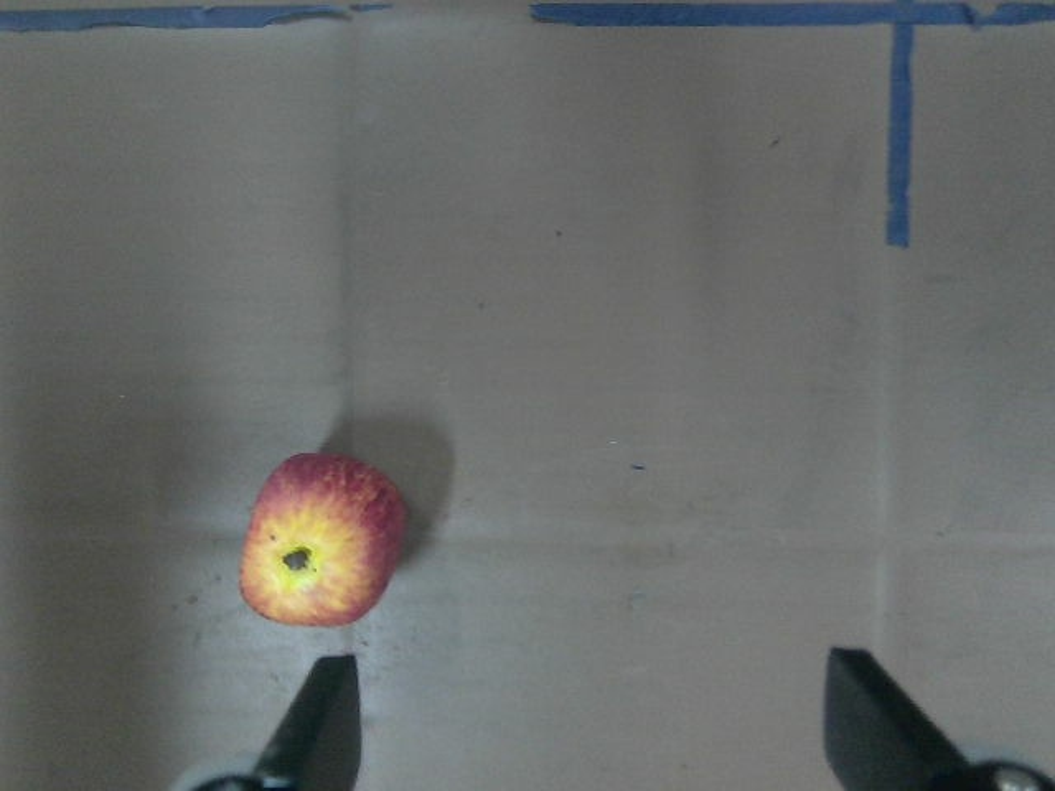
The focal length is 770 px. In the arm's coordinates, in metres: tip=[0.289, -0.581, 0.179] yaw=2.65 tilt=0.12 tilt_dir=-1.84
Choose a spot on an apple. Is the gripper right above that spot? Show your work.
Apple: pixel (320, 552)
Going straight down, the gripper lands at: (573, 530)
Gap right in the picture ≈ -0.098 m
Gap up in the picture ≈ 0.002 m
Picture right, in the arm's axes = (cos(yaw), sin(yaw)) = (cos(2.65), sin(2.65)) = (-0.882, 0.472)
Picture up, in the arm's axes = (-sin(yaw), cos(yaw)) = (-0.472, -0.882)
Move = gap right × picture right + gap up × picture up = -0.098 × (-0.882, 0.472) + 0.002 × (-0.472, -0.882) = (0.085, -0.048) m
Target = tip + move = (0.289, -0.581) + (0.085, -0.048) = (0.374, -0.629) m
Distance to move = √(0.085² + (-0.048)²) = 0.098 m
Lined up (within 0.02 m)? 0.098 ≥ 0.02, so no
